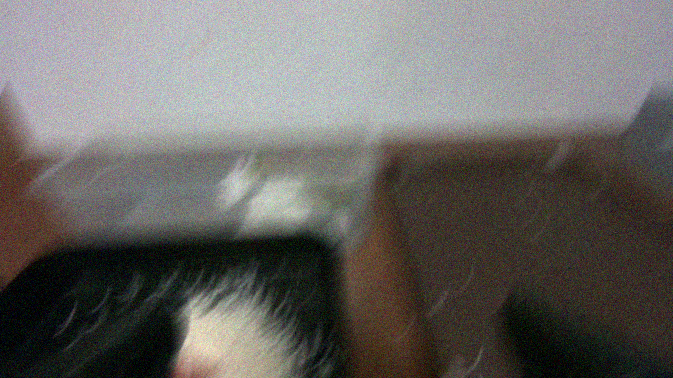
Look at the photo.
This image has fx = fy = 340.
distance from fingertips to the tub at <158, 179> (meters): 0.260
